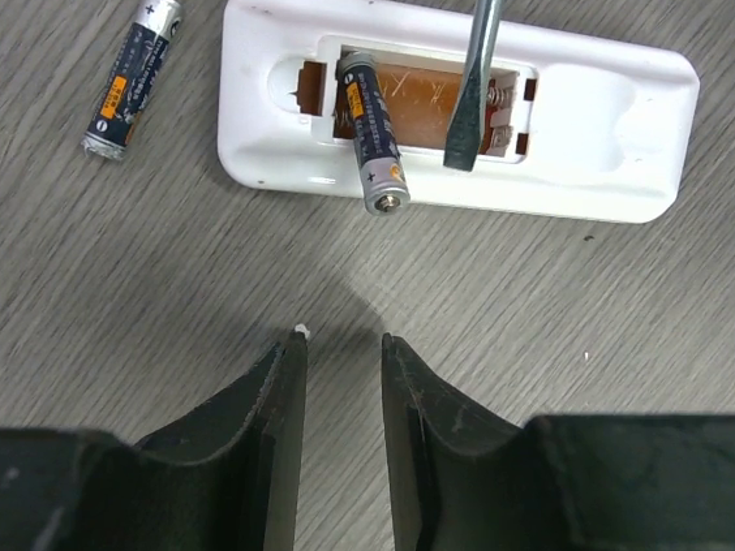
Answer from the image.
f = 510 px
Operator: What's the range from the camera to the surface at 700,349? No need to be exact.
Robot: About 0.18 metres
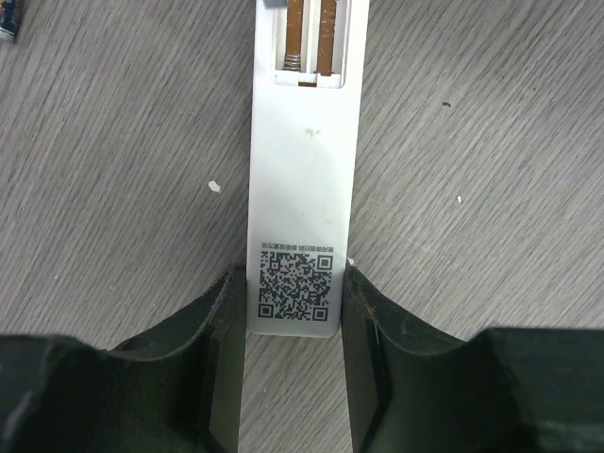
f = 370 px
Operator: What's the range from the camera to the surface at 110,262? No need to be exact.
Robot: About 0.15 metres
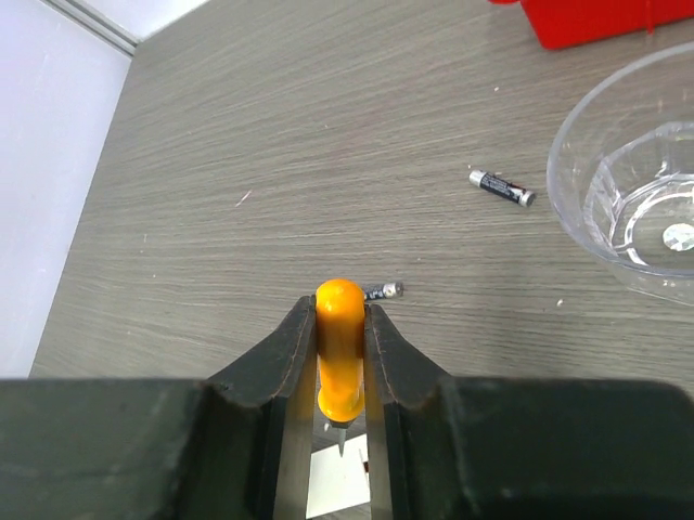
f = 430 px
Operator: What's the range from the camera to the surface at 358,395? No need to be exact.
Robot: About 0.15 metres
